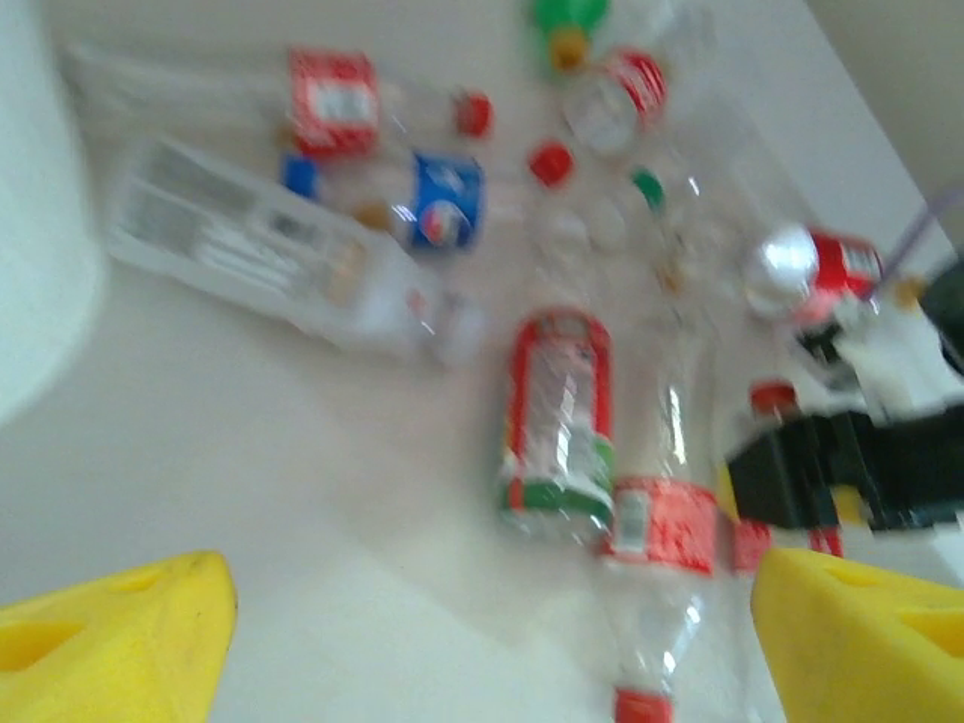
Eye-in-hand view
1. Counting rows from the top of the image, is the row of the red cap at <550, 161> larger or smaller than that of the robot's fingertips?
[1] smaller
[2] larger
1
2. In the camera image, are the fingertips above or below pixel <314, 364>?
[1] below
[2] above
1
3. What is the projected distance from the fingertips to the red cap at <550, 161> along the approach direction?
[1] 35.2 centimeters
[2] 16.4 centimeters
1
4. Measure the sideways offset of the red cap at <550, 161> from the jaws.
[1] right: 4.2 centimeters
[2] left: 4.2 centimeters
1
